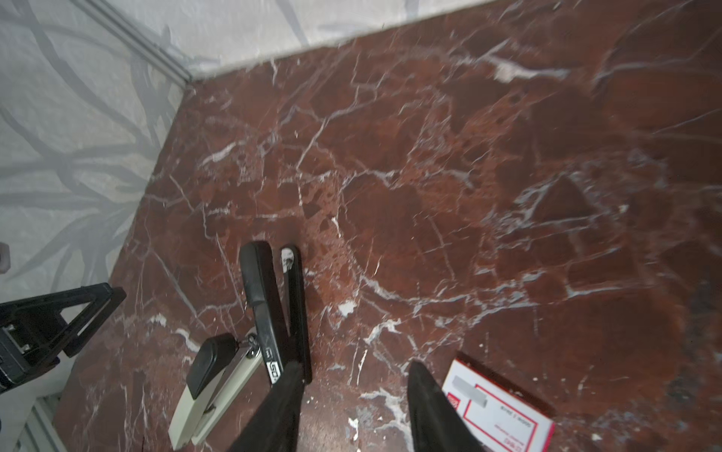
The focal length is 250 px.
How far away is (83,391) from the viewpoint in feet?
1.49

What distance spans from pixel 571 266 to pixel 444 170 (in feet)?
0.44

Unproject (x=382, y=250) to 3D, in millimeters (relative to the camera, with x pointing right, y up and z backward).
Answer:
(33, -24, -280)

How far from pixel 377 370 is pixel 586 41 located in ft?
1.18

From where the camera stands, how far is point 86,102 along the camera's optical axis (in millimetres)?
525

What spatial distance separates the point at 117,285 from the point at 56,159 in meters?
0.26

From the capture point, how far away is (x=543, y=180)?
23.0 centimetres

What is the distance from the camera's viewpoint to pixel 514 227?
23.0 cm

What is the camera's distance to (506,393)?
0.636 ft

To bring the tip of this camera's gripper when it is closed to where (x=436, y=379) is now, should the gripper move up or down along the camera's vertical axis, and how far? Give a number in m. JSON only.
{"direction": "down", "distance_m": 0.074}

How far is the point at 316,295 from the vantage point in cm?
30.0

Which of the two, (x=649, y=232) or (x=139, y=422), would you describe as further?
(x=139, y=422)

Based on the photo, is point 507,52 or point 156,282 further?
point 156,282

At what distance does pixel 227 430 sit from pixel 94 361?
0.36 m

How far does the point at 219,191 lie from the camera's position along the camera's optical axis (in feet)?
1.44

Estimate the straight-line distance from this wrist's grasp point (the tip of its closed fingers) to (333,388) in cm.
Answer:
19.7

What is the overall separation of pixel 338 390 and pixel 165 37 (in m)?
0.73

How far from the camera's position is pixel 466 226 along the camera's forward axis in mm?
248

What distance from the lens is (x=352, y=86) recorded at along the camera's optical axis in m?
0.37

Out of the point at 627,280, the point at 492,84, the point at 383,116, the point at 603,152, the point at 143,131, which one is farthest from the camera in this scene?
the point at 143,131

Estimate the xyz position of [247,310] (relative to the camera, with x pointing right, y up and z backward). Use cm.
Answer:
(-14.0, -10.3, -34.0)

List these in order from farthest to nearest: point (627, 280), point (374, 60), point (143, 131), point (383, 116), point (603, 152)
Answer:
point (143, 131), point (374, 60), point (383, 116), point (603, 152), point (627, 280)

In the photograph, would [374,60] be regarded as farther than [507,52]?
Yes

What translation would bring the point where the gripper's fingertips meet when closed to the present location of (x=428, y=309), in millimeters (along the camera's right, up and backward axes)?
(74, -22, -148)

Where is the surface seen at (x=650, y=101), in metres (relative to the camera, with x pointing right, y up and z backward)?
(0.249, 0.098, -0.212)

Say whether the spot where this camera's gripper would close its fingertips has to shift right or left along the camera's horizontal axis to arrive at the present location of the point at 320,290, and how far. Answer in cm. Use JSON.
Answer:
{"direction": "left", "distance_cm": 3.6}
